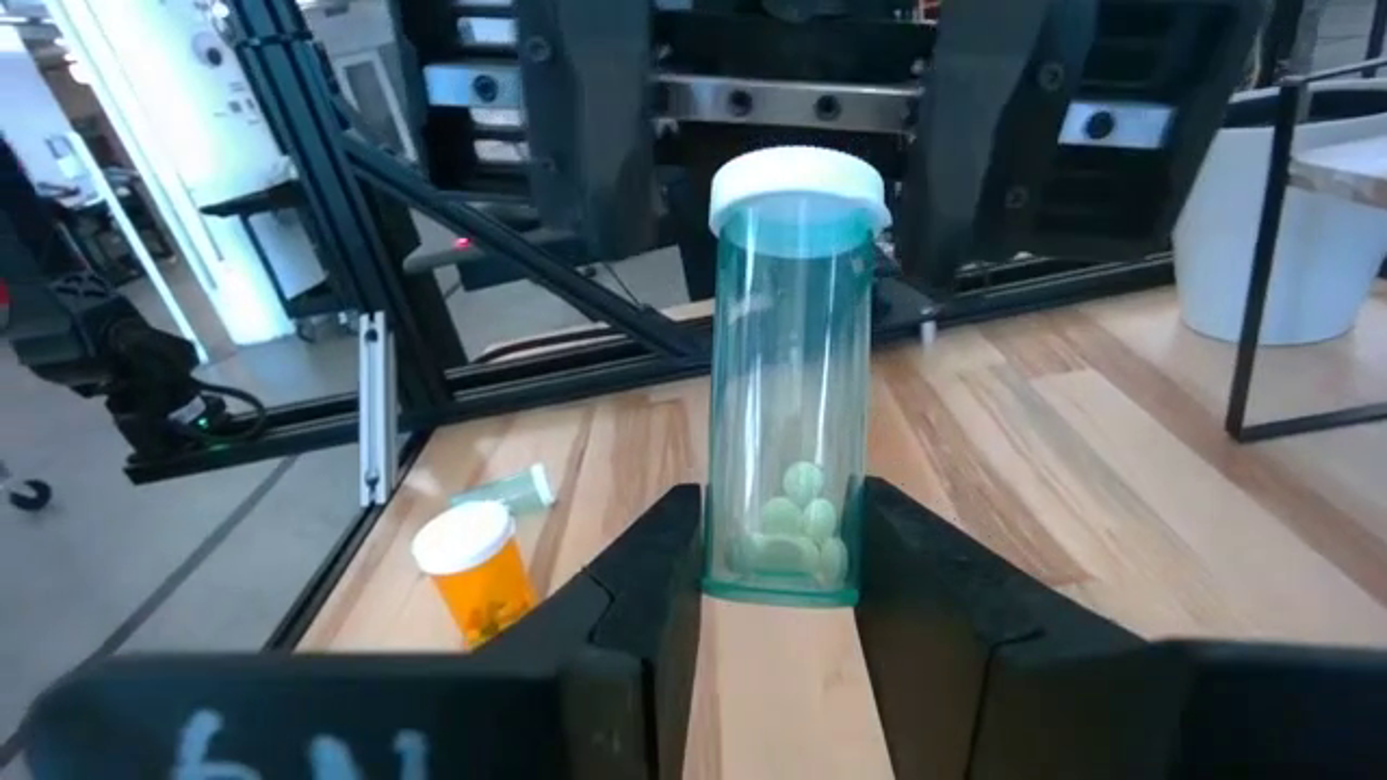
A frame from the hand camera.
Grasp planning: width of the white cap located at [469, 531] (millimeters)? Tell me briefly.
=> 45 mm wide.
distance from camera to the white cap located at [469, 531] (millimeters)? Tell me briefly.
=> I'd say 326 mm.
